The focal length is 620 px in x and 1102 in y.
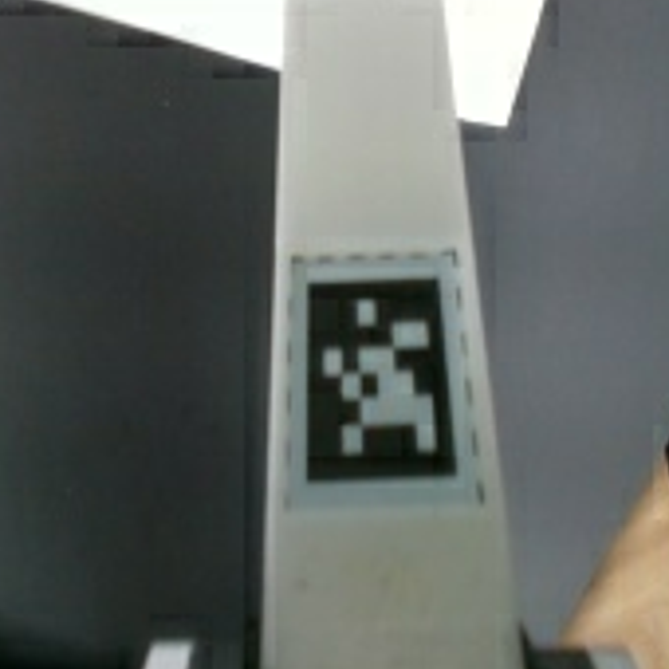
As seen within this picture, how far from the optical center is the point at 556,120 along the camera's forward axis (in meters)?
0.260

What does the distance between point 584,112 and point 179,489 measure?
0.243 metres

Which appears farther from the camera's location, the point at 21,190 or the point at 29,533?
the point at 29,533

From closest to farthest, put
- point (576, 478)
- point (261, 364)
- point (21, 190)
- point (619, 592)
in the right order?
1. point (21, 190)
2. point (261, 364)
3. point (576, 478)
4. point (619, 592)

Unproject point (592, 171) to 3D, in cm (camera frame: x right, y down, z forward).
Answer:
(11.3, -4.0, 27.2)

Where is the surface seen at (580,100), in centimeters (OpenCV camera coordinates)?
(10.1, -5.4, 25.7)

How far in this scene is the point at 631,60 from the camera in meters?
0.249

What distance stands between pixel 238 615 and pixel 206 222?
0.200 metres

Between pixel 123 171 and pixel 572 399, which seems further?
pixel 572 399

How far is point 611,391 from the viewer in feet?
1.094

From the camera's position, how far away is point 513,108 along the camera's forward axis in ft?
0.843

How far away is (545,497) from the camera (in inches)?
14.72

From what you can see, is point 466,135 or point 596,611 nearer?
point 466,135

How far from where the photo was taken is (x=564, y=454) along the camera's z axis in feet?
1.170

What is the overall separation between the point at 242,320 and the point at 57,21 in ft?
0.359

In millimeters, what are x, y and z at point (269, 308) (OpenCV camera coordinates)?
(-32, -7, 303)

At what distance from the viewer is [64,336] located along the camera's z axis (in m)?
0.308

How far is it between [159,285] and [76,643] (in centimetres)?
21.6

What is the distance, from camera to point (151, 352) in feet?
1.029

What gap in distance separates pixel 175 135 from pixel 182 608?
8.71 inches

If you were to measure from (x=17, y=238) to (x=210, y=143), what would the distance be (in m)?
0.094

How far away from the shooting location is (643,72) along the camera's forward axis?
0.825 ft

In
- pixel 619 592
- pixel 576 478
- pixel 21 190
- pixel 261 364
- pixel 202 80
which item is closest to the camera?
pixel 202 80
